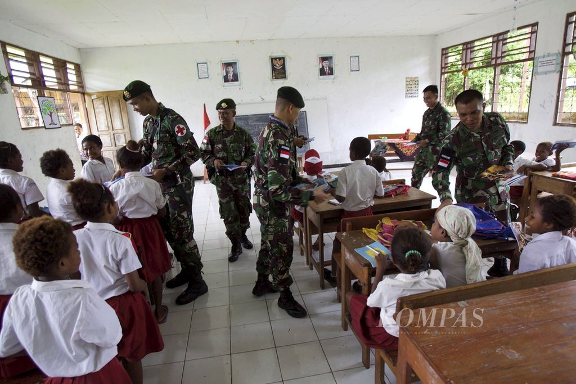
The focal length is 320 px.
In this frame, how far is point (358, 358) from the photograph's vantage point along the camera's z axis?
2002 millimetres

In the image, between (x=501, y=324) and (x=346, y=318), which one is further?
(x=346, y=318)

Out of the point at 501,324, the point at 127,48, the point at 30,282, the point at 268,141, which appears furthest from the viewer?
the point at 127,48

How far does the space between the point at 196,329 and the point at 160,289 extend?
1.36ft

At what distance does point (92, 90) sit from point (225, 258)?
19.4ft

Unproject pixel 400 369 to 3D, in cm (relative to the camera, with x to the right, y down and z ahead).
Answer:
(41, 65, 117)

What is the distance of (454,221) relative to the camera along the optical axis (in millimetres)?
1535

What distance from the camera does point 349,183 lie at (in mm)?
2521

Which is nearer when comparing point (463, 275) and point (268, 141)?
point (463, 275)

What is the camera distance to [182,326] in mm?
2391

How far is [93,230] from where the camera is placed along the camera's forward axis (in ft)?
5.02

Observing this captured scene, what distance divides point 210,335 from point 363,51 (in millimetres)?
7543

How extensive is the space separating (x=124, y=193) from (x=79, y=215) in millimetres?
634

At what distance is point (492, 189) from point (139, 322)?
2.54m

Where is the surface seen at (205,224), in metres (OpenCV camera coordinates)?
(-1.19, 0.47, 4.64)

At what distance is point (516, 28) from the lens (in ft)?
19.1

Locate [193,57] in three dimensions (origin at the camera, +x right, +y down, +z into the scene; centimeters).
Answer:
(-213, -304, 726)

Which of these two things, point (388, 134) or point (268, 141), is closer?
point (268, 141)

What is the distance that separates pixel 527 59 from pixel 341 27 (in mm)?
3474

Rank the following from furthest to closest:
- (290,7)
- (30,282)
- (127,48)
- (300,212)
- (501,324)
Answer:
(127,48), (290,7), (300,212), (30,282), (501,324)

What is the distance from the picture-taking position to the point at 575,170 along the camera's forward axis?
3.68 metres

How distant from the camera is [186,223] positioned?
2.65 metres

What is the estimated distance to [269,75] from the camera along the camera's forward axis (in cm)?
763
